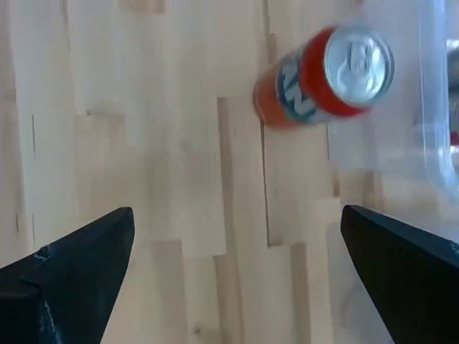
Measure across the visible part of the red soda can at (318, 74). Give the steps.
True size: about 6.0 cm
Edge pixels: (299, 48), (349, 116)
Apparent size = sqrt((349 - 299)^2 + (116 - 48)^2) = 84 px
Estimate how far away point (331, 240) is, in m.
0.337
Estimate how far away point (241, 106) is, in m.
0.311
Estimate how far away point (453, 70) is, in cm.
34.3
